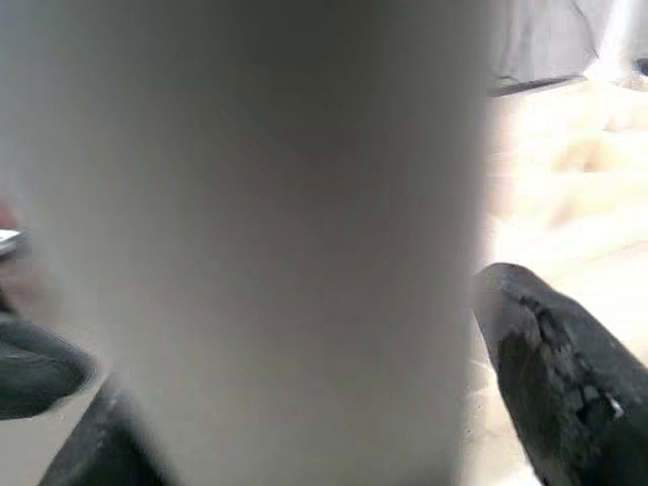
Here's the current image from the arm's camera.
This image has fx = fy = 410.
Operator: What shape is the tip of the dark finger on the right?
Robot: Rounded
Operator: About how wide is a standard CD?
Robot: About 12 centimetres
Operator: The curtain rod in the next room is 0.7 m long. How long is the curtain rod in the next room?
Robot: The curtain rod in the next room is 0.7 m long.
Operator: At what distance from the camera does the spot at (254, 233) appear (centimeters)?
Robot: 4.7 centimeters
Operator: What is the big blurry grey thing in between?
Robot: the dark gripper fingers
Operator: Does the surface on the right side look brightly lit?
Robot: Yes
